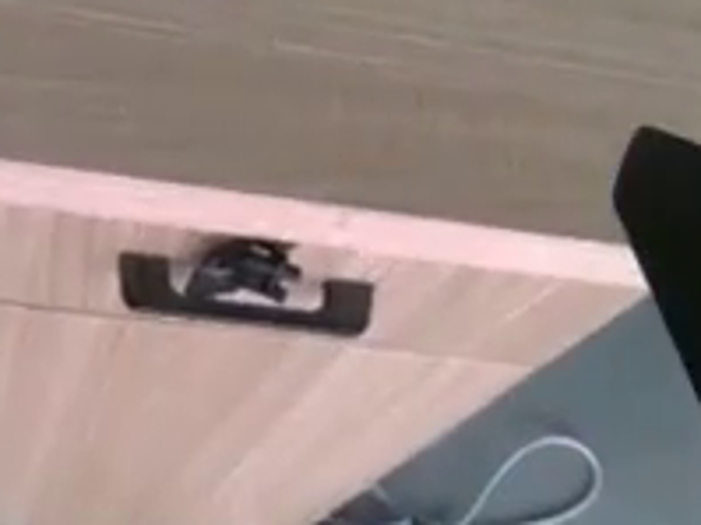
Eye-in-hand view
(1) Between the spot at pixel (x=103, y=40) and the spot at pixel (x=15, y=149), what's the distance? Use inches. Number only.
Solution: 2.2
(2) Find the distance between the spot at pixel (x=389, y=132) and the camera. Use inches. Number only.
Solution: 17.1
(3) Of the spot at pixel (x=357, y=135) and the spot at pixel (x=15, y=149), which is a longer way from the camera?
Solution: spot at pixel (x=357, y=135)
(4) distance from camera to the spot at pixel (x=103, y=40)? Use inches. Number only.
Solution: 15.8
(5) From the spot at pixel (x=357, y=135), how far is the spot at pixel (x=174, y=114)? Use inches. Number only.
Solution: 2.7
